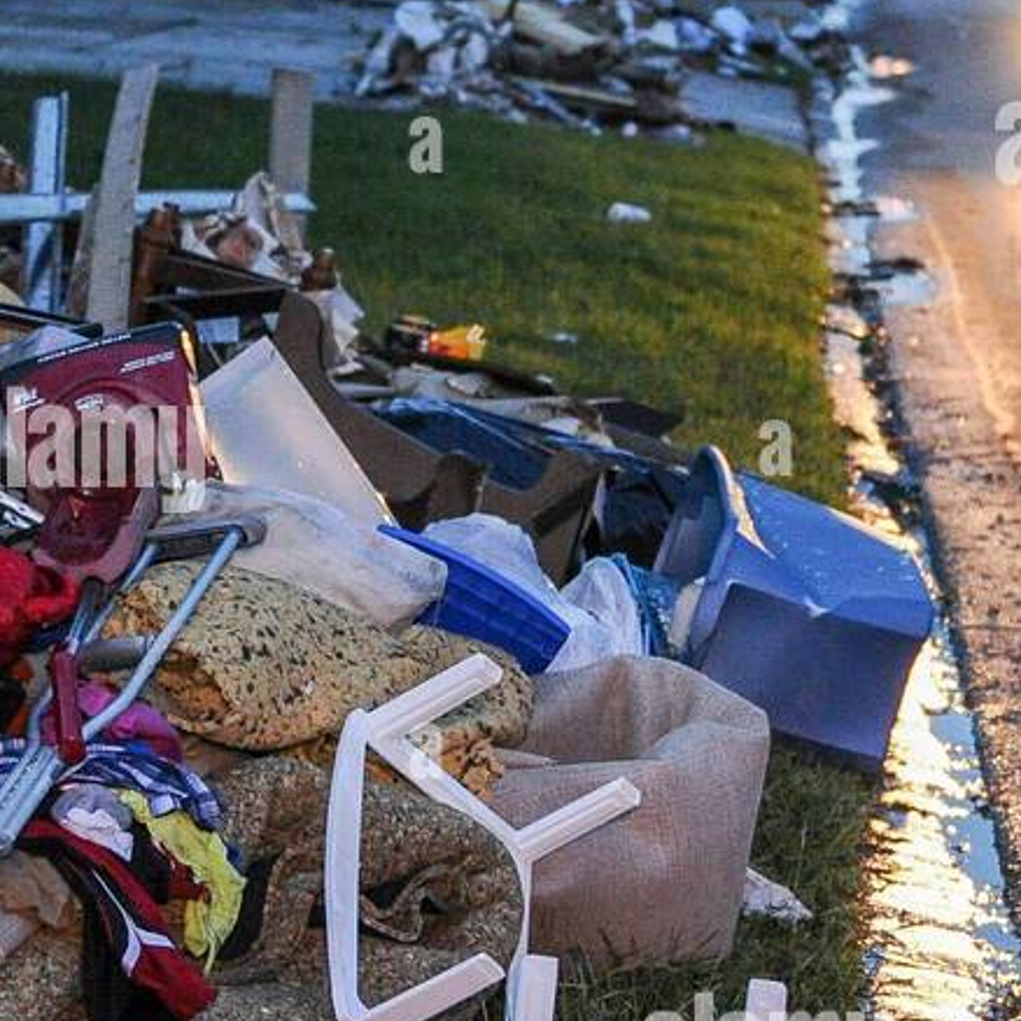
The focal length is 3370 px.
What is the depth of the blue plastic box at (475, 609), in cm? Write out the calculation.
Opposite edges: (380, 534), (572, 628)
True size ≈ 39.9 cm
Size in pixels = √((572 − 380)² + (628 − 534)²) = 214 px
Distance from the camera = focal length × true size ÷ size in pixels = 3370 × 39.9 ÷ 214 = 628.3 cm
